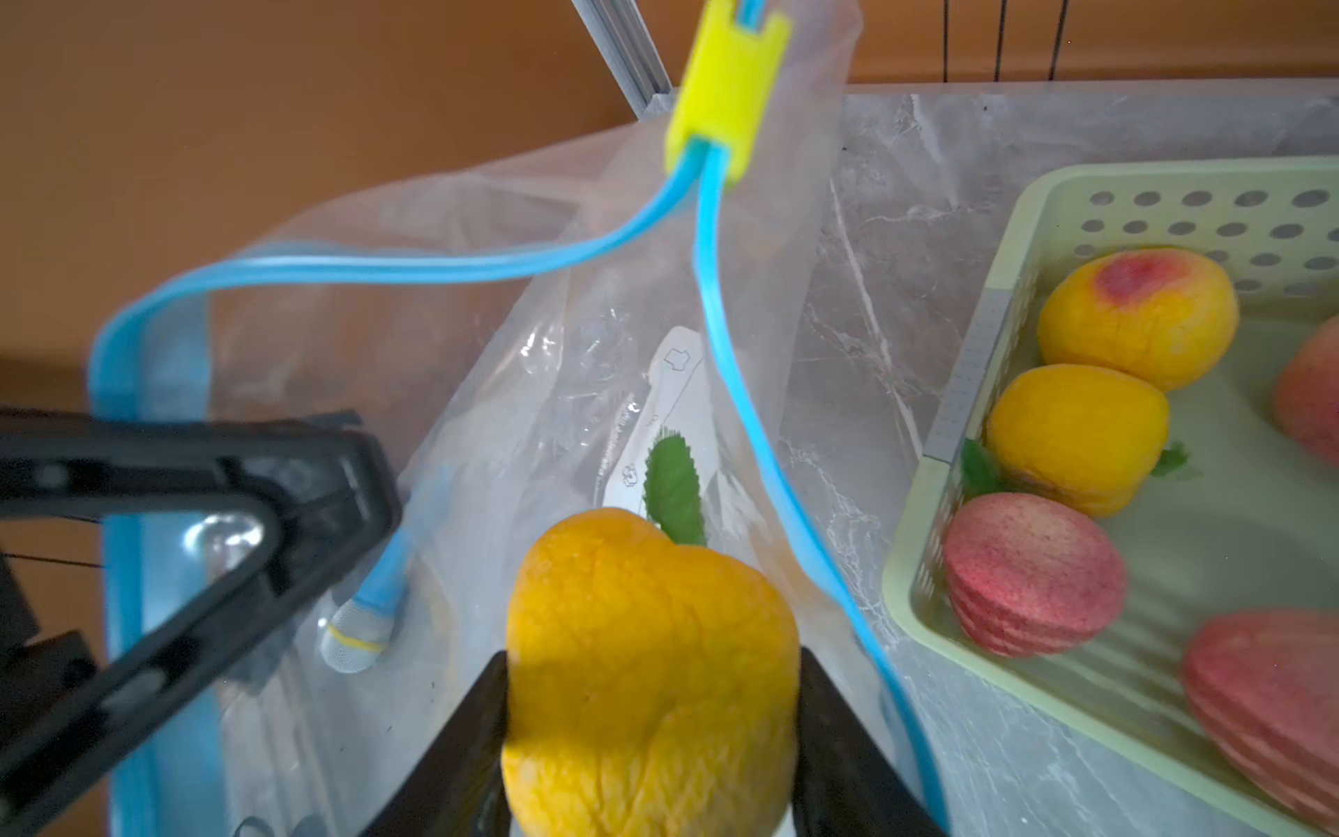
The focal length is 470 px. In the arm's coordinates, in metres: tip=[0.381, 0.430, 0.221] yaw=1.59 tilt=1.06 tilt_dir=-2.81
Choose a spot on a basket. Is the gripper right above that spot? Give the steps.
Basket: pixel (964, 377)
Spot straight below the gripper: (658, 677)
Offset right in the picture ≈ 0.086 m
Offset up in the picture ≈ 0.110 m
Picture right, in the arm's axes = (cos(yaw), sin(yaw)) = (cos(1.59), sin(1.59)) = (-0.019, 1.000)
Picture up, in the arm's axes = (-sin(yaw), cos(yaw)) = (-1.000, -0.019)
Move = offset right * picture right + offset up * picture up = 0.086 * (-0.019, 1.000) + 0.110 * (-1.000, -0.019) = (-0.112, 0.084) m
Goal = tip + move = (0.381, 0.430) + (-0.112, 0.084) = (0.269, 0.514) m
Length of the move = sqrt((-0.112)^2 + 0.084^2) = 0.140 m
Lined up (within 0.02 m)? 0.140 >= 0.02, so no
